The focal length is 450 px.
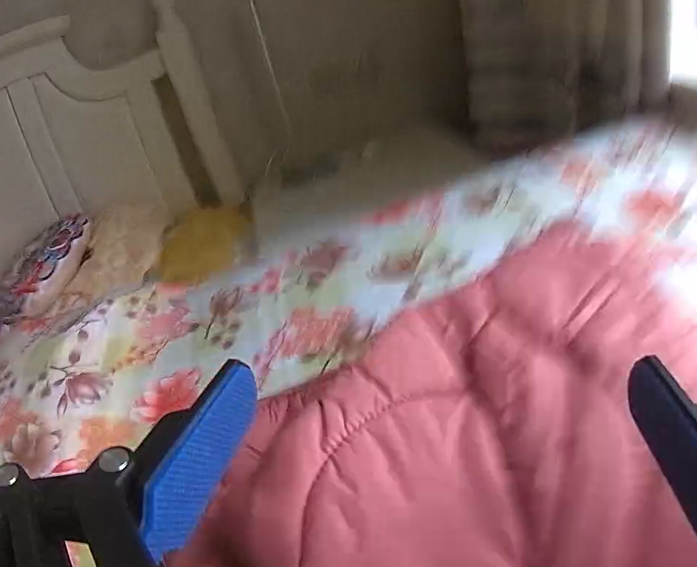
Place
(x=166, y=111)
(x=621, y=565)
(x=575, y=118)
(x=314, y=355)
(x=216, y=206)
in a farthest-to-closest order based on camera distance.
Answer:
(x=216, y=206) > (x=166, y=111) > (x=575, y=118) > (x=314, y=355) > (x=621, y=565)

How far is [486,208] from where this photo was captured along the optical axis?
497 mm

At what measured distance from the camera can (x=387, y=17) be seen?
3.416 feet

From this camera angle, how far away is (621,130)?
21.97 inches

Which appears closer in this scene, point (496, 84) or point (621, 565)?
point (621, 565)

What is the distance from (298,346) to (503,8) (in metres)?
0.825

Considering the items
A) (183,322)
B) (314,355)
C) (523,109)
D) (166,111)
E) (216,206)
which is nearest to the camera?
(314,355)

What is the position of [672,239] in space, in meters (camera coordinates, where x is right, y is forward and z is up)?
(0.311, 0.356, 0.037)

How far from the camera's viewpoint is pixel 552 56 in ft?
2.516

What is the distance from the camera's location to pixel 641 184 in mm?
438

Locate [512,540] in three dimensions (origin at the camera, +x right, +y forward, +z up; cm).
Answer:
(7.9, 20.1, -13.9)

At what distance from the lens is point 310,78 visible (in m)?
1.090

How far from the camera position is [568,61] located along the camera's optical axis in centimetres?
70.8

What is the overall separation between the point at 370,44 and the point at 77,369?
103.0 cm

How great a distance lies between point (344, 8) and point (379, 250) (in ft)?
2.747

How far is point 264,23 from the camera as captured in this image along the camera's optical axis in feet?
3.231

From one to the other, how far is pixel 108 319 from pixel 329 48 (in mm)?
889

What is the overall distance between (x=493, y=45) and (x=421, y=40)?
0.306m

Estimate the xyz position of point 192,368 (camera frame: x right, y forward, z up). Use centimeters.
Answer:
(-15.9, 43.2, -8.6)

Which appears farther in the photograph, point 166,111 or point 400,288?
point 166,111

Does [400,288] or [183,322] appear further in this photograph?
[183,322]

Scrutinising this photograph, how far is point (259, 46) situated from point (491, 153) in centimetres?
63.8

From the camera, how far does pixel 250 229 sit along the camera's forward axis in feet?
3.346
